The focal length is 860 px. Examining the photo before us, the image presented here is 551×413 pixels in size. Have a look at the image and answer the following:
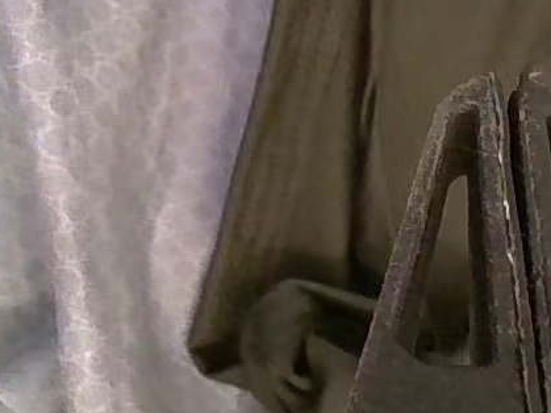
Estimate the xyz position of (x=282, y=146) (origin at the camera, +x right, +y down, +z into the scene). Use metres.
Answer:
(0.003, -0.016, 0.236)

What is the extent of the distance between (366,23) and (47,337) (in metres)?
0.12

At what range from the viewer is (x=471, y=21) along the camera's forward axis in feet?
0.84

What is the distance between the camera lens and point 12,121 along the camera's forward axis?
0.756 ft

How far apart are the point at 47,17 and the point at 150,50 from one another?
0.117ft

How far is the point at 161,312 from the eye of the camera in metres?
0.25

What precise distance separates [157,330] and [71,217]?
0.06m

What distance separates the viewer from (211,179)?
0.25 metres

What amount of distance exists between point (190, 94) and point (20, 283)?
0.07 m

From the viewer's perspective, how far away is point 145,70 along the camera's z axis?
226 millimetres

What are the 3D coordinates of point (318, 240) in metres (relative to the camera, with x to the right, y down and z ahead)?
(0.013, 0.010, 0.251)

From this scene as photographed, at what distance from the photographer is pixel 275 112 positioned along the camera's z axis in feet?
0.76

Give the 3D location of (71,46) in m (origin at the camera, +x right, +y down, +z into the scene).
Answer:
(-0.045, -0.036, 0.201)

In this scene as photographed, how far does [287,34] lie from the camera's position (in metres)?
0.23

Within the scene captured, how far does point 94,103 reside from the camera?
0.21 metres

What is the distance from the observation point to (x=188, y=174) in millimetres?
244
